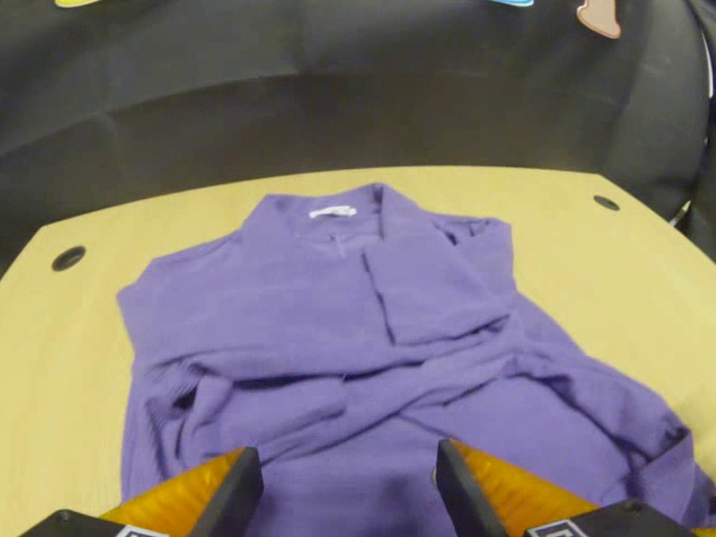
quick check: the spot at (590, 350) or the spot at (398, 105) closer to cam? The spot at (590, 350).
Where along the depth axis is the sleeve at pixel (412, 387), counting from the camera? 20.2 cm.
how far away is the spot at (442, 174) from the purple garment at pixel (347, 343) 42.3 cm.
